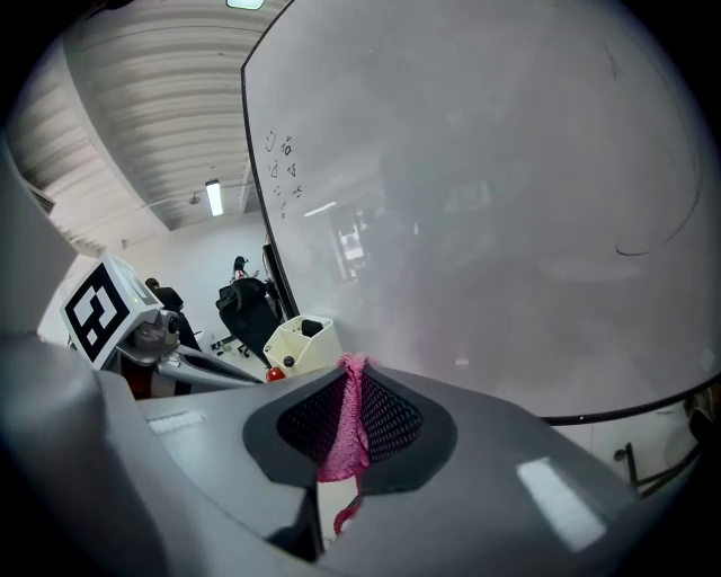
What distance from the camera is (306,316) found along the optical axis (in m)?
0.362

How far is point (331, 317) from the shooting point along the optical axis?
32.0cm

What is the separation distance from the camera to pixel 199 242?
2.657 m

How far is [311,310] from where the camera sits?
35.0 cm

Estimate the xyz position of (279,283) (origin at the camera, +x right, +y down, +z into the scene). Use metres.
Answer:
(-0.176, -0.004, 0.375)

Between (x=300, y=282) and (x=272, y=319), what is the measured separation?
2.629ft

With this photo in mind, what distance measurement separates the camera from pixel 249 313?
88.4 centimetres

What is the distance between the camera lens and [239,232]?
3083 millimetres

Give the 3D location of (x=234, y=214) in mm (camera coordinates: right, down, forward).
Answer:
(-2579, -1504, 3032)

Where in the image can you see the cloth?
(350, 417)

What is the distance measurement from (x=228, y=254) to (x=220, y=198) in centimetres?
138.4

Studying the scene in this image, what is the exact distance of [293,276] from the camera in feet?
1.142

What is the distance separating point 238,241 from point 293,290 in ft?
12.062

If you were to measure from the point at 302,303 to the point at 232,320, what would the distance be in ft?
2.380

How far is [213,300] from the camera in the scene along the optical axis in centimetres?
278.8
